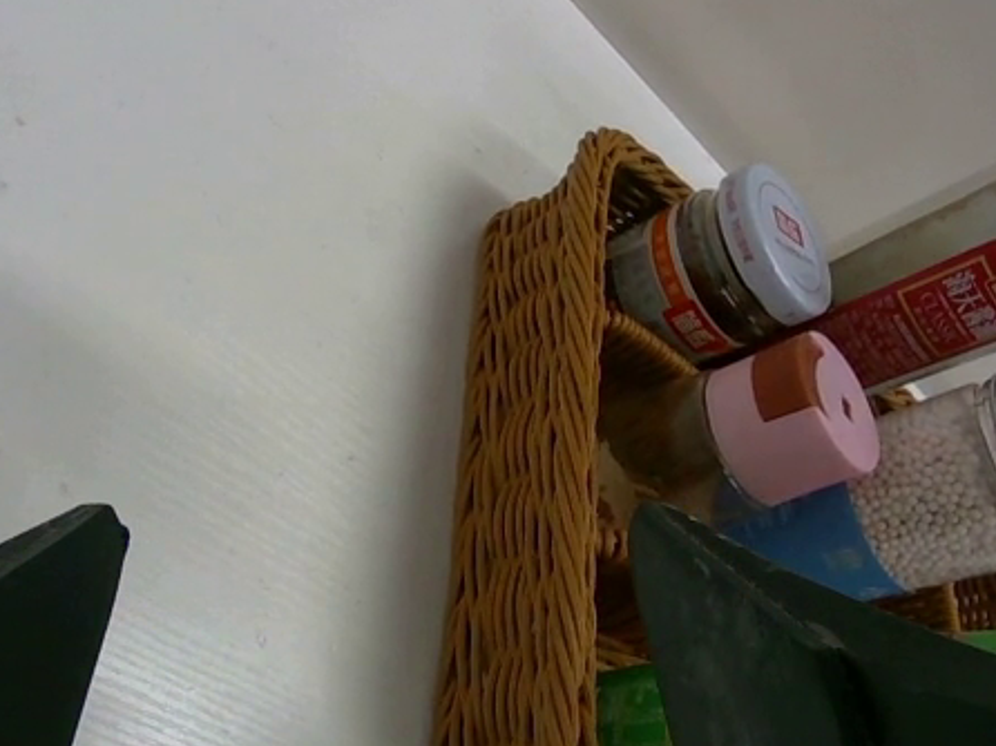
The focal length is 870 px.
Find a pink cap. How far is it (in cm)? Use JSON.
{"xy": [789, 414], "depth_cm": 25.4}
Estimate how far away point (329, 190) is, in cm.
32.2
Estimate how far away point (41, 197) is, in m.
0.245
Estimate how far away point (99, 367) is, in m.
0.238
